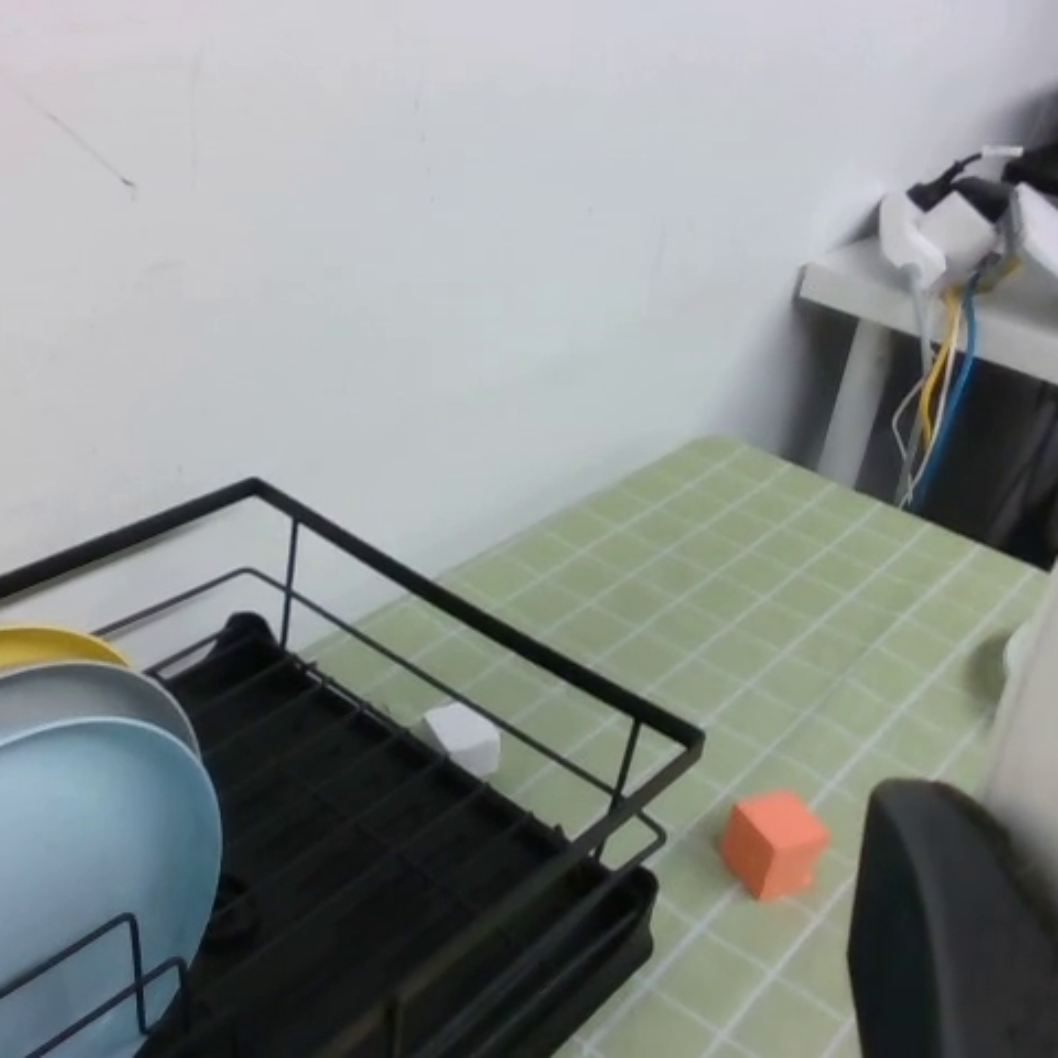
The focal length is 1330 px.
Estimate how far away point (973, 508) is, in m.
1.49
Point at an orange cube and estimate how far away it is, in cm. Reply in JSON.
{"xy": [770, 843], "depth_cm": 71.6}
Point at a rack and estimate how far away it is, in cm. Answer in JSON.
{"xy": [404, 913], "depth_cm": 68.0}
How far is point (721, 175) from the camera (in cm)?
103.6
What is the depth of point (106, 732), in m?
0.50
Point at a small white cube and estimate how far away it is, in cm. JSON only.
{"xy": [452, 726], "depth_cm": 80.4}
